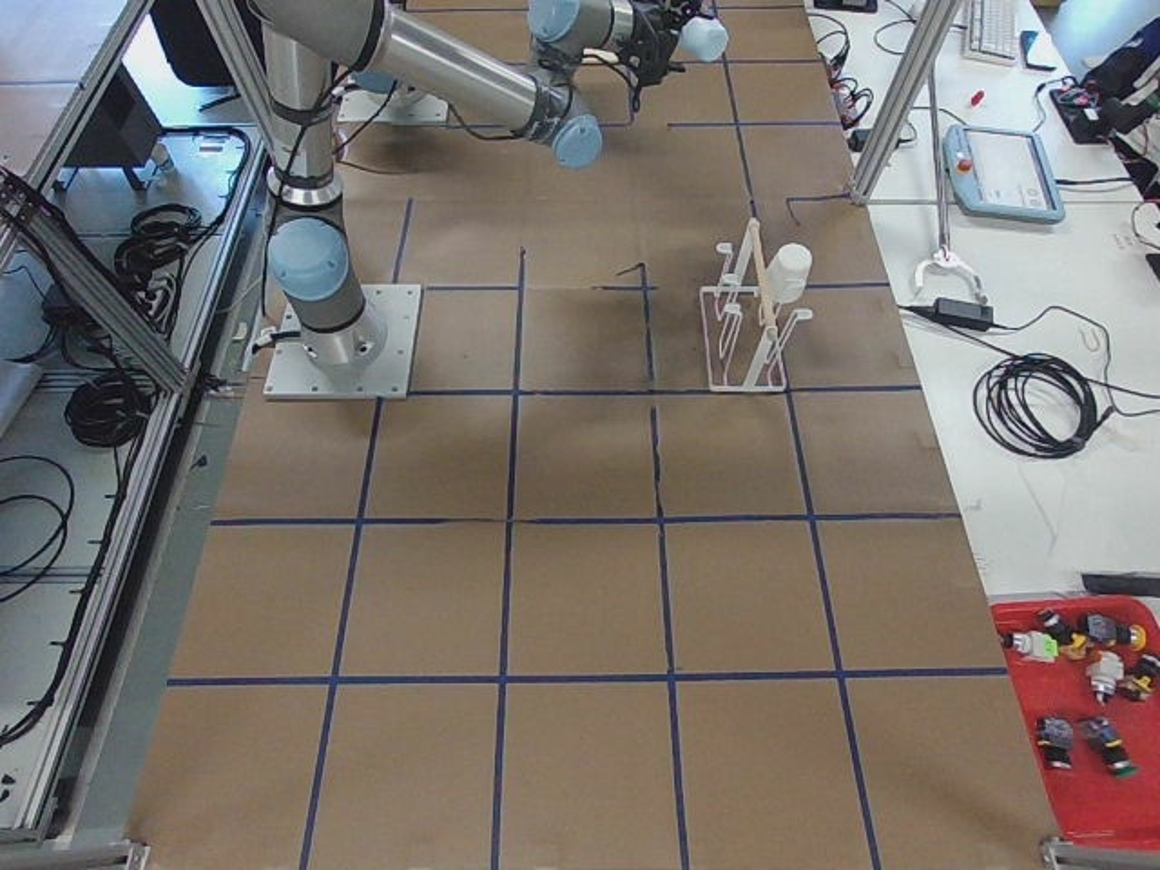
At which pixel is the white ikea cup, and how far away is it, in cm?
(789, 272), 112.0 cm
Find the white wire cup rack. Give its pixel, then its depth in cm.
(745, 334), 123.7 cm
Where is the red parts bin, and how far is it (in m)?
(1090, 803), 0.921 m
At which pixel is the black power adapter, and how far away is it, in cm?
(956, 312), 133.4 cm
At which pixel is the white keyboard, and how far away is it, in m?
(995, 38), 1.766 m
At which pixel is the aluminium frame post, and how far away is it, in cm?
(928, 38), 110.2 cm
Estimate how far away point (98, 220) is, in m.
2.31
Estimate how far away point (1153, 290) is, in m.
1.38
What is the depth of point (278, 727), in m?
0.92
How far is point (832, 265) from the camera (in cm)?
131.7
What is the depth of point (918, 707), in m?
0.92
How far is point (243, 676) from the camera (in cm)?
95.2
